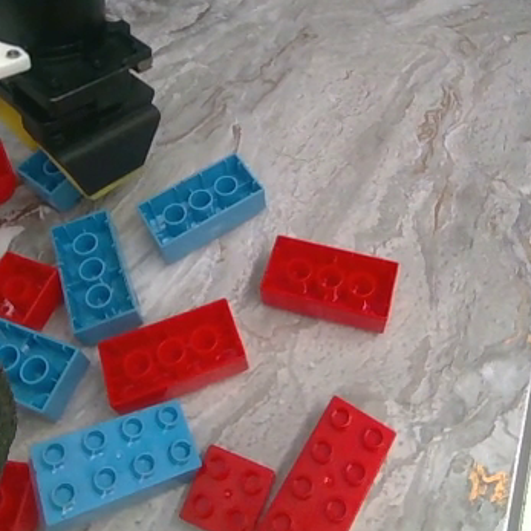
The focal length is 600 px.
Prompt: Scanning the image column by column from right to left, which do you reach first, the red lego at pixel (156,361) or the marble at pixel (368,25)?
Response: the marble

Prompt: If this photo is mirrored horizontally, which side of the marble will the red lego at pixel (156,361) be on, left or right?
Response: right

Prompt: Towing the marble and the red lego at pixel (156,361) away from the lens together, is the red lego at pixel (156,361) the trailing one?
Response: yes

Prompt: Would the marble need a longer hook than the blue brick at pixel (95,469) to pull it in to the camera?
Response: yes

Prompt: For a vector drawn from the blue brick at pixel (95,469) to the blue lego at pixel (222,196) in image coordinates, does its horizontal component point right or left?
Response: right

